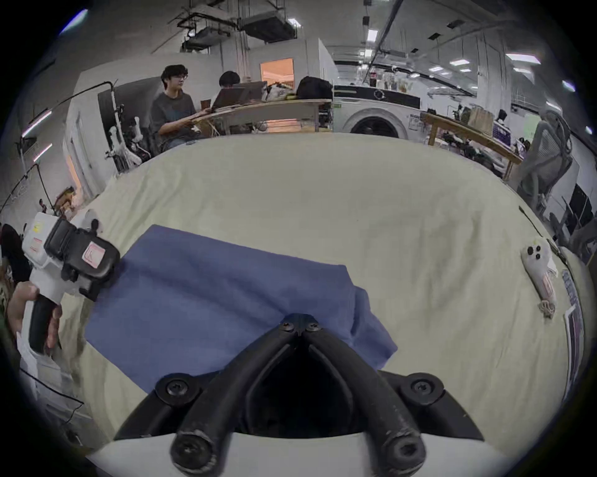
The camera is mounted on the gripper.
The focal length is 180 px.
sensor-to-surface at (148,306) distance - 123 mm.
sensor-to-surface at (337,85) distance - 828 mm.
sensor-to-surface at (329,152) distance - 455 mm.
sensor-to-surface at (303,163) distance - 380 mm.
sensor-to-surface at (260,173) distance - 349 mm.
